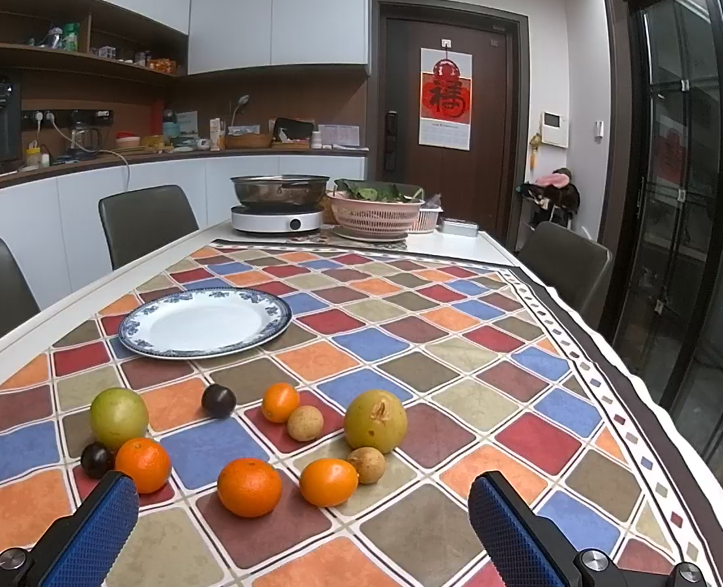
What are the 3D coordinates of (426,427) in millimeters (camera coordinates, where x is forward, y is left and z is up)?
(320, -57, -110)

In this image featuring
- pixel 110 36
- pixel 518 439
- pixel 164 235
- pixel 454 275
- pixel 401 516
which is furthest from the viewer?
pixel 110 36

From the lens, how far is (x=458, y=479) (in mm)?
264

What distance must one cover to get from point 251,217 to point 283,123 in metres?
1.505

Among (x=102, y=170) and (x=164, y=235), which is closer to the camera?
(x=164, y=235)

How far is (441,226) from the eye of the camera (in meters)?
1.234

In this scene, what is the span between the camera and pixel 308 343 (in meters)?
0.446

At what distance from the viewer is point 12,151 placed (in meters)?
1.011

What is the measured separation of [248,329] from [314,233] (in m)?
0.611

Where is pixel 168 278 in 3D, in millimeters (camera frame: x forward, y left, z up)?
(649, 336, 35)

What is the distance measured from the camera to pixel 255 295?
549 mm

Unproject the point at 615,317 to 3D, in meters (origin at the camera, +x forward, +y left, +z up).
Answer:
(1.810, -1.346, -0.068)

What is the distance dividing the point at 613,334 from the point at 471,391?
6.256ft

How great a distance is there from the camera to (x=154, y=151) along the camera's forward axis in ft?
6.012

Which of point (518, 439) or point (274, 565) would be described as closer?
point (274, 565)

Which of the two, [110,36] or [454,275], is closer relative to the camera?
[454,275]

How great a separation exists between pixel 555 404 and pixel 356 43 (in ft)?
6.703

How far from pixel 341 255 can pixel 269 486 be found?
0.654 meters

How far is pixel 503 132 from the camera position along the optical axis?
7.727ft

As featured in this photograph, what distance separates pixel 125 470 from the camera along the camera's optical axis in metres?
0.204

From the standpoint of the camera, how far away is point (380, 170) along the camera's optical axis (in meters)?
2.401

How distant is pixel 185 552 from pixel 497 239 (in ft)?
8.549

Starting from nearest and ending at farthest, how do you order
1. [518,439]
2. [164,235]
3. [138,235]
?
[518,439], [138,235], [164,235]
